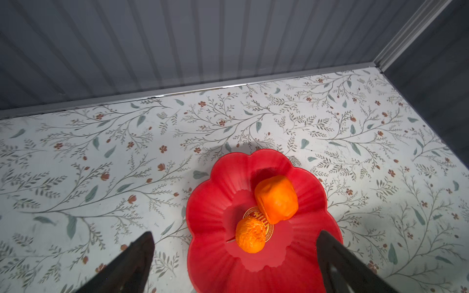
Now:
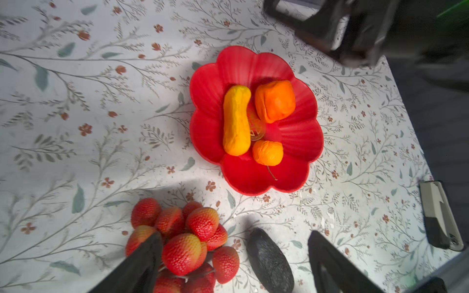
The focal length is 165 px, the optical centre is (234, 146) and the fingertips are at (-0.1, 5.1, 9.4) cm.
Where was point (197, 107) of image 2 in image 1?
[194, 231]
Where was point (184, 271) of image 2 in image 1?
out of view
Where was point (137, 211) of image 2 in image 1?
out of view
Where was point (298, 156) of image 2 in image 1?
[314, 258]
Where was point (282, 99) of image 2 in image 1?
[282, 202]
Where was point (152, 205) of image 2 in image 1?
out of view
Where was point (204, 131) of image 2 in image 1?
[202, 255]
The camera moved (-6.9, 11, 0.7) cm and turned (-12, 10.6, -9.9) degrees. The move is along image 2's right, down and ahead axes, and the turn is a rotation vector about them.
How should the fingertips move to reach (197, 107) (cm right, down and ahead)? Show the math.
Match in image 1: (194, 231)
Lens distortion: small, but non-square pixels can throw off triangulation
Estimated depth ≈ 24.6 cm
Right of the camera ≈ -5.5 cm
Down from the camera ≈ -5.5 cm
From the fingertips = (right, down, depth) − fingertips = (-5.5, -5.5, 24.6) − (-0.1, 5.1, 9.4) = (-5.4, -10.6, 15.2) cm
Between the fingers? no
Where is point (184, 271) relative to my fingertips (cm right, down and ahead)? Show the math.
Match in image 1: out of view, so can't triangulate
Estimated depth ≈ 16.5 cm
Right of the camera ≈ -5.1 cm
Down from the camera ≈ 11.7 cm
From the fingertips = (right, down, depth) − fingertips = (-5.1, 11.7, 16.5) − (-0.1, 5.1, 9.4) = (-5.0, 6.6, 7.1) cm
Between the fingers? no
